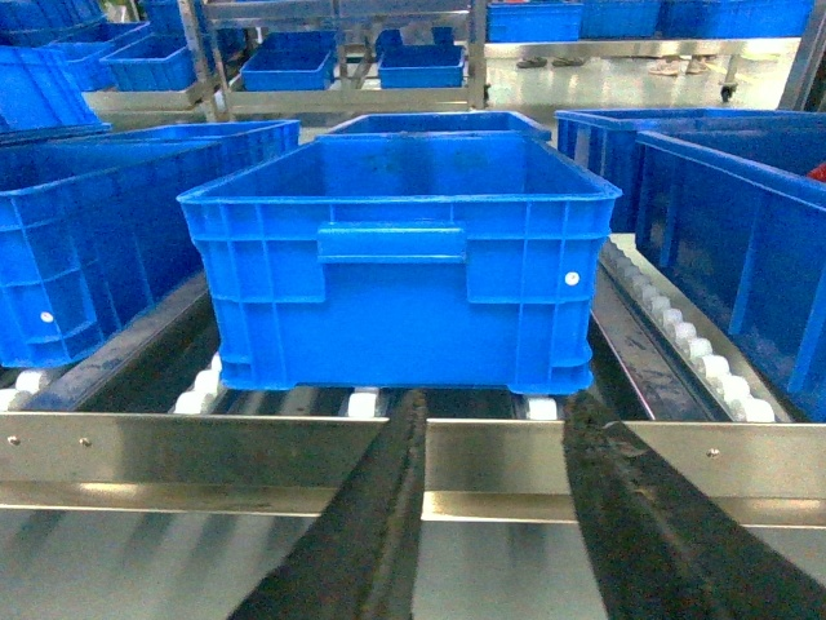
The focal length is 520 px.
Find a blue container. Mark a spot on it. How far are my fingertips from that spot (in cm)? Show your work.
Where the fingertips would meet: pixel (464, 438), depth ≈ 10.1 cm
Blue container: pixel (411, 258), depth ≈ 35.7 cm
Ahead = object depth - fingertip depth = 35.7 - 10.1 = 25.6 cm
Right of the fingertips ≈ -1.4 cm
Down from the fingertips ≈ -6.6 cm
Straight-line distance = sqrt(ahead^2 + right^2 + down^2) = sqrt(25.6^2 + (-1.4)^2 + (-6.6)^2) = 26.5 cm
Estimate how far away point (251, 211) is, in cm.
36.7
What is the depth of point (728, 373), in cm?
47.6
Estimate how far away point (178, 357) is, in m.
0.54
